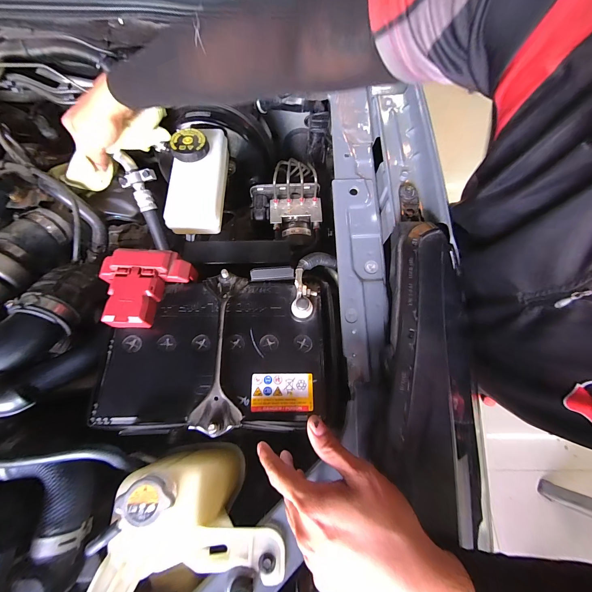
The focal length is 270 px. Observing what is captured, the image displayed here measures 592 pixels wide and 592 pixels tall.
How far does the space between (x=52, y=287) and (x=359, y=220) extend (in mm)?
420

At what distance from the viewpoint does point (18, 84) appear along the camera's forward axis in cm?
46.9

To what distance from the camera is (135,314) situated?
12.22 inches

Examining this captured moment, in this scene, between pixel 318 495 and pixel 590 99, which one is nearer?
pixel 590 99

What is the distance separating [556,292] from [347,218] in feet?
0.819

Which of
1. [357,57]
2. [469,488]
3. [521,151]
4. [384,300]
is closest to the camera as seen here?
[521,151]

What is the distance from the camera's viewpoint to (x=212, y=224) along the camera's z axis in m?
0.408

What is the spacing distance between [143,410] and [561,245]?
1.324 ft

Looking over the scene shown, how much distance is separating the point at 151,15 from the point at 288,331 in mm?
492

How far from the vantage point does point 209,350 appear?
328 millimetres

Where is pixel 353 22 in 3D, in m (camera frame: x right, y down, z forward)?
(0.045, -0.213, 0.213)

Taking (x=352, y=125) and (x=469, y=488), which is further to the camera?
(x=352, y=125)

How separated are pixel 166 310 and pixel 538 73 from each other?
0.385 m

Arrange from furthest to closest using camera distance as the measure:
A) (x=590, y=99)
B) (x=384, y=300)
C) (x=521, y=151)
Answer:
1. (x=384, y=300)
2. (x=521, y=151)
3. (x=590, y=99)

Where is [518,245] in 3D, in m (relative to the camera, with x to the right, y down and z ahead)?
(0.178, -0.040, 0.218)

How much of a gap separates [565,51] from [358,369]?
29.8cm

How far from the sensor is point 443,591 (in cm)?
17.5

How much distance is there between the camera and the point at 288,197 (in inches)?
19.25

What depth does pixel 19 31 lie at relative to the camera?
43.9 centimetres

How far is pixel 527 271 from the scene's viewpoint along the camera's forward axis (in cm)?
22.1

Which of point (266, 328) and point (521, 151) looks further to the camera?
point (266, 328)

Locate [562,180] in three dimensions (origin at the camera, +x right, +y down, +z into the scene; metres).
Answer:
(0.169, -0.073, 0.173)

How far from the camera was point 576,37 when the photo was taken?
5.50 inches
